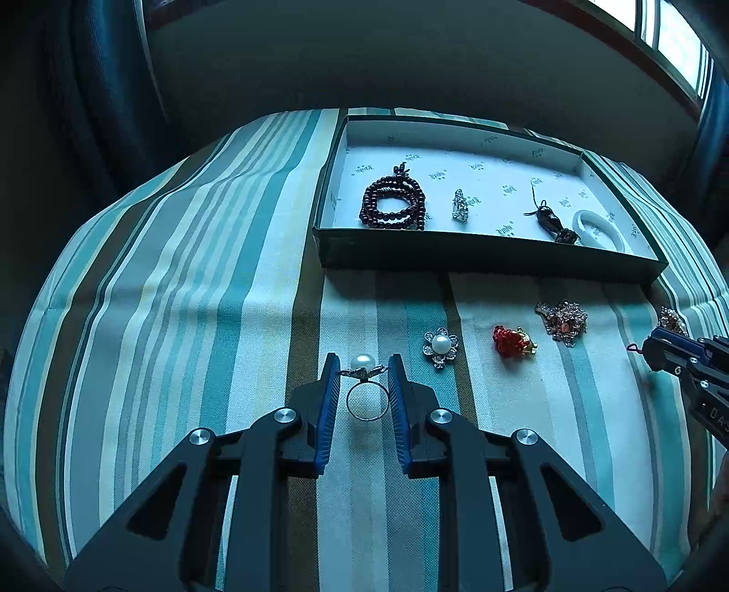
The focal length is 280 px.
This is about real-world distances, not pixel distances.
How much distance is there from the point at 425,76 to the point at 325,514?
2.567ft

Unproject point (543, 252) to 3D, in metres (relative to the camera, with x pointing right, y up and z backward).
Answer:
(0.118, 0.027, -0.156)

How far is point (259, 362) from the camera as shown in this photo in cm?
14.5

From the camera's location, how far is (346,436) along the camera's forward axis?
12.2 centimetres

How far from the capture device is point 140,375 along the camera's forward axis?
134mm

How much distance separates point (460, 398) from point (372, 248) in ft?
0.322

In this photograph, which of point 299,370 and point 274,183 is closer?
point 299,370

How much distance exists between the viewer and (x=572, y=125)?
0.548 m

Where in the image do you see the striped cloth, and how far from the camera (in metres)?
(182, 273), 0.183 metres

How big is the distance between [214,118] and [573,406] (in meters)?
0.913

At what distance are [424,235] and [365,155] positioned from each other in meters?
0.173

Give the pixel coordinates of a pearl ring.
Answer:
(364,387)

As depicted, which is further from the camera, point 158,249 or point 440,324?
point 158,249

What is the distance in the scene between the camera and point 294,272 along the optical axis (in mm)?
182

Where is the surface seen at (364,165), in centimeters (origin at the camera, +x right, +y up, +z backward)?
(0.0, 13.1, -26.1)

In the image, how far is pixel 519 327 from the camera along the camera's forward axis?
0.508 ft

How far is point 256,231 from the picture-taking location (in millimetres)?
207

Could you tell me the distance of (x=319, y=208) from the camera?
16.9cm
